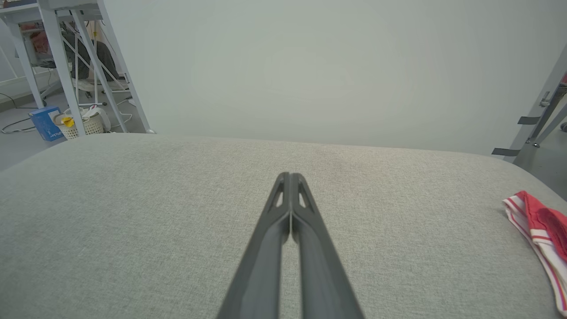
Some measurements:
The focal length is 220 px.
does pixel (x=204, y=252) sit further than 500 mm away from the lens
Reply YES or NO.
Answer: NO
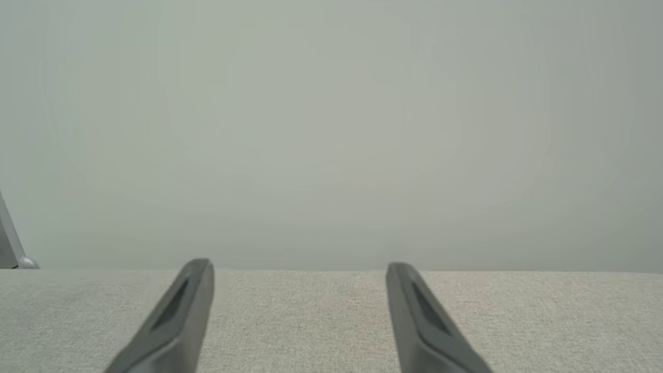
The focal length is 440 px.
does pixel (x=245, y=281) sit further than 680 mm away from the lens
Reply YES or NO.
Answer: NO
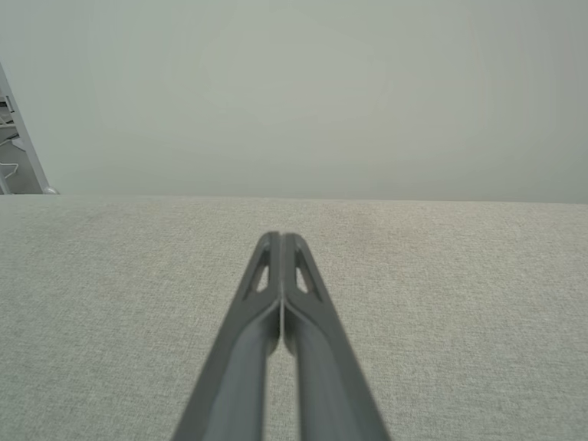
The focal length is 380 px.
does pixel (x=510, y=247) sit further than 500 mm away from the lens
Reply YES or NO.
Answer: NO
